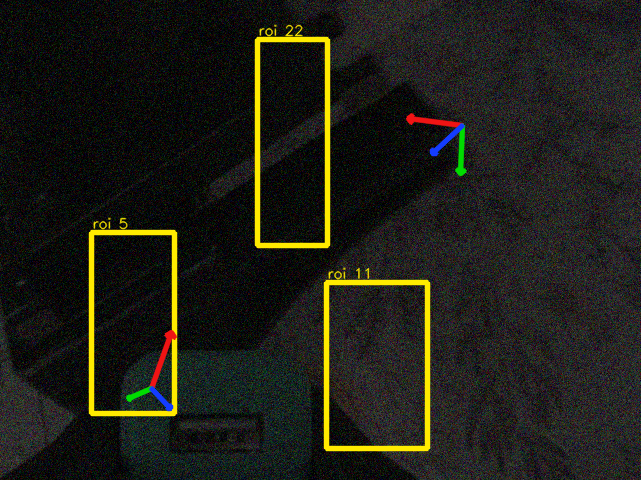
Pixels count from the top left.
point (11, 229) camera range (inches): 6
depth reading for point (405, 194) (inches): 7
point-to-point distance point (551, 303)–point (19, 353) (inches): 8
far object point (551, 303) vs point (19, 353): point (551, 303)
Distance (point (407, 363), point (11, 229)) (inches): 6
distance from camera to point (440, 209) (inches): 12
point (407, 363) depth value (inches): 11
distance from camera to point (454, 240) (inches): 12
